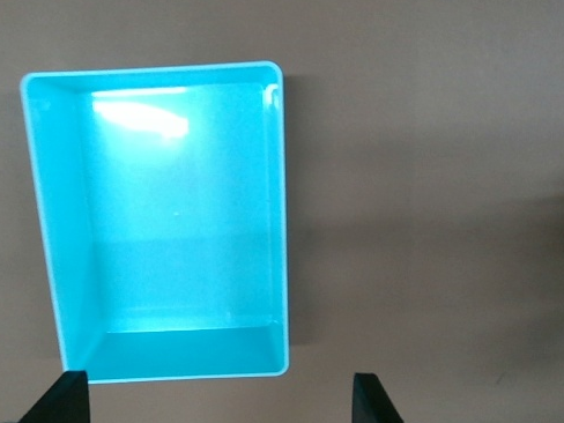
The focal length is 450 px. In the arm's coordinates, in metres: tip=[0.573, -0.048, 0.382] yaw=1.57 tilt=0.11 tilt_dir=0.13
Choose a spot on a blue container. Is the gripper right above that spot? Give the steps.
Blue container: pixel (176, 214)
Spot straight below the gripper: (235, 218)
Error right in the image ≈ -0.072 m
Error up in the image ≈ 0.006 m
Image right, in the arm's axes = (cos(yaw), sin(yaw)) = (cos(1.57), sin(1.57)) = (0.001, 1.000)
Image up, in the arm's axes = (-sin(yaw), cos(yaw)) = (-1.000, 0.001)
Move = error right × image right + error up × image up = -0.072 × (0.001, 1.000) + 0.006 × (-1.000, 0.001) = (-0.006, -0.072) m
Goal = tip + move = (0.573, -0.048) + (-0.006, -0.072) = (0.567, -0.120) m
Length of the move = √((-0.006)² + (-0.072)²) = 0.072 m
Lined up (within 0.02 m)? 0.072 ≥ 0.02, so no
